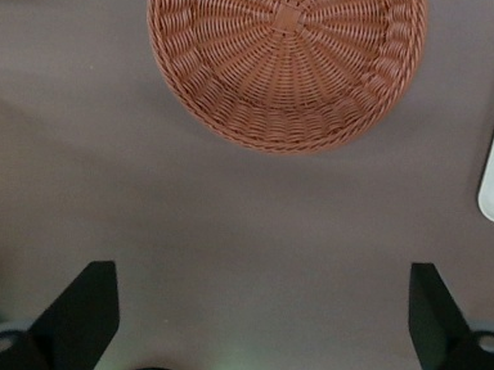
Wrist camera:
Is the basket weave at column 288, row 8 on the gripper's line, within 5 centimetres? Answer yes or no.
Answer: No.
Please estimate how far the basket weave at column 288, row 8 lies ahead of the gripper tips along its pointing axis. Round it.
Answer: 42 centimetres.
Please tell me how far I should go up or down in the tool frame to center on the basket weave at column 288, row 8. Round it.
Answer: Up: 10 centimetres.
